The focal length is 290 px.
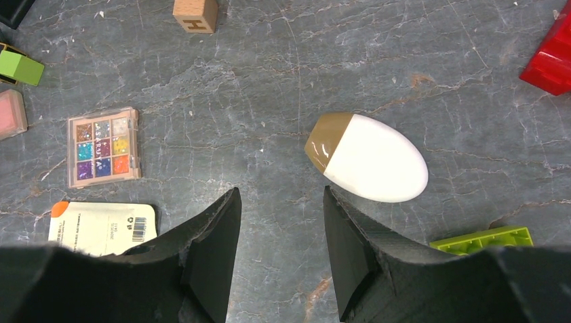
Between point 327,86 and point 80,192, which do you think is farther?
point 80,192

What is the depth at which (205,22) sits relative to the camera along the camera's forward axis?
0.272 m

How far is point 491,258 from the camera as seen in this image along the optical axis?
3.4 centimetres

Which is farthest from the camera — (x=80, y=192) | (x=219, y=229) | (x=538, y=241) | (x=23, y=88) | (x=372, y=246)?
(x=23, y=88)

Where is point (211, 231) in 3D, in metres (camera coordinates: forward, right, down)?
(0.090, -0.023, 0.022)

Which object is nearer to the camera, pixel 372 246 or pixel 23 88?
pixel 372 246

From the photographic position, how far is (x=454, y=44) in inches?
10.09

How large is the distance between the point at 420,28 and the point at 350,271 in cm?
25.3

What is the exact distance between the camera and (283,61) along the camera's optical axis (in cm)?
27.6

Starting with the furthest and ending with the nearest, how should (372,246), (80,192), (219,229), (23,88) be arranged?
(23,88) > (80,192) > (219,229) > (372,246)

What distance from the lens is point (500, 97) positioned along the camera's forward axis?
24.5cm

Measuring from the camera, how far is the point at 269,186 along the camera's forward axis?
0.262 meters

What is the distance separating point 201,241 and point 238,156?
0.191 meters

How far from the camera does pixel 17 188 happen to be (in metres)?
0.298

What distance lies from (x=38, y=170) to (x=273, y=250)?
257 millimetres

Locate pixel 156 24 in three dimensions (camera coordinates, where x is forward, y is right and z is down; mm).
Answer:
(301, -133, -142)

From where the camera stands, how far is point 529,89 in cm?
24.3

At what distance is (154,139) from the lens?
28.4cm

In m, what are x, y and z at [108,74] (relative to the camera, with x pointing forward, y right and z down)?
(0.301, -0.183, -0.091)

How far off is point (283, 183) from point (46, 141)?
9.95 inches

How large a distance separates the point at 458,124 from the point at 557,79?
7.7cm

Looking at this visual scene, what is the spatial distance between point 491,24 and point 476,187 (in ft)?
0.473

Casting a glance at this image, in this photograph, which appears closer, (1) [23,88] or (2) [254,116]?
(2) [254,116]
